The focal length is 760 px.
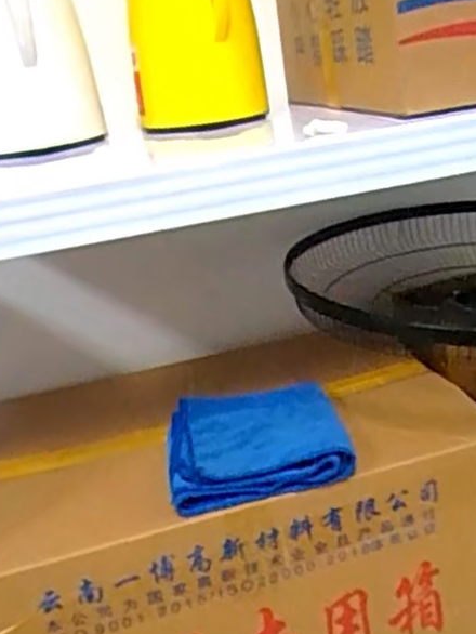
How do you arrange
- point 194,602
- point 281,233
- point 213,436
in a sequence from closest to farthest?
point 194,602 → point 213,436 → point 281,233

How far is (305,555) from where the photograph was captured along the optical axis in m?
0.77

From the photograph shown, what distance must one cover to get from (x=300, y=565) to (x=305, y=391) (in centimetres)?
20.2

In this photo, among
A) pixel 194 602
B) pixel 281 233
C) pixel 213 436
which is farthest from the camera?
pixel 281 233

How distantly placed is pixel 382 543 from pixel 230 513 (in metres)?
0.17

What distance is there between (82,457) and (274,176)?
1.455 feet

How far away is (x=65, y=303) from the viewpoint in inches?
43.24

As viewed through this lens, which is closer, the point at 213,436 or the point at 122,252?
the point at 213,436

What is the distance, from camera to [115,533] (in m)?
0.74

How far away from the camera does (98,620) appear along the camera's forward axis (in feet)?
2.42

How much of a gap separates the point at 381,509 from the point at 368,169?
13.48 inches

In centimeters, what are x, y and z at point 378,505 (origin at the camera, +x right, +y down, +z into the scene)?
(14.1, 18.9, 76.5)

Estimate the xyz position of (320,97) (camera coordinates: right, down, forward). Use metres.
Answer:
(0.105, -0.279, 0.952)

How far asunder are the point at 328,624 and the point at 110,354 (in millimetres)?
510

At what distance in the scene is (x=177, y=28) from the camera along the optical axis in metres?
0.88

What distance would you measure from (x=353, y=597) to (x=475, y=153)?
1.529ft

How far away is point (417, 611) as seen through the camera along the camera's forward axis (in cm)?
82.3

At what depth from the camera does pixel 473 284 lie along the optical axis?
102.0cm

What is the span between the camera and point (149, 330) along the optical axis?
1127mm

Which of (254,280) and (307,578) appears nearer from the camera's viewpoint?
(307,578)

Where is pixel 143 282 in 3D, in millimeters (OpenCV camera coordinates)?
(-134, -49, 1097)

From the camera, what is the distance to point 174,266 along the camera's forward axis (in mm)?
1083

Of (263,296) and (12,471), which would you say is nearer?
(12,471)
